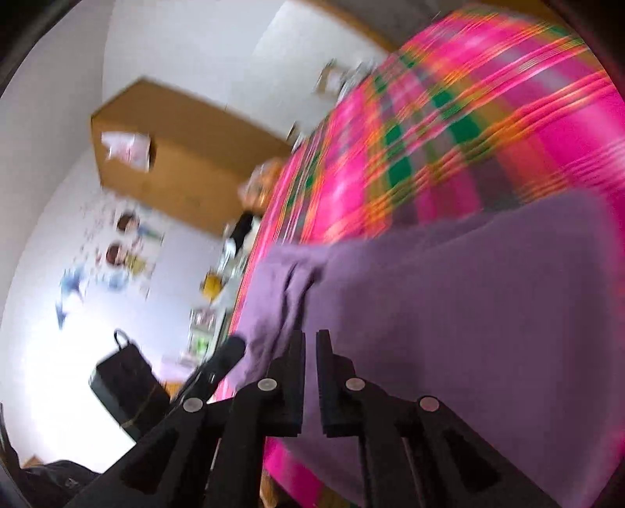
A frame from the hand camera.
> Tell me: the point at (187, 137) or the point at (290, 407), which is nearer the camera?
The point at (290, 407)
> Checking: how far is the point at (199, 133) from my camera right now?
116.9 centimetres
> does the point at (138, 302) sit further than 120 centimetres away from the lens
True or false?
True
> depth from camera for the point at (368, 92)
37.9 centimetres
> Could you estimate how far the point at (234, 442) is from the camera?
4.9 centimetres
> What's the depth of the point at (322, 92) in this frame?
107.9 centimetres
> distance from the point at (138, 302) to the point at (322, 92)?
188.2 centimetres
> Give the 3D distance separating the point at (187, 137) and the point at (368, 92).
120.8 centimetres
